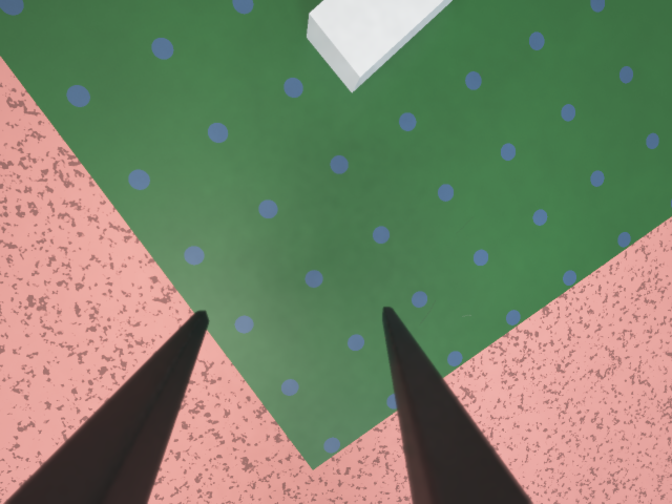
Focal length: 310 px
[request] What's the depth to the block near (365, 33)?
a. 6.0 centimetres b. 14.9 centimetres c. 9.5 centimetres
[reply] b. 14.9 centimetres
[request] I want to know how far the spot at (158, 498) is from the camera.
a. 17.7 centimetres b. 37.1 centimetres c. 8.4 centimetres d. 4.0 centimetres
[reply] a. 17.7 centimetres
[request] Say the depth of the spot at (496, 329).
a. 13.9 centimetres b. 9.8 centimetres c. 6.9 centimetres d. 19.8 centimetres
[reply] d. 19.8 centimetres
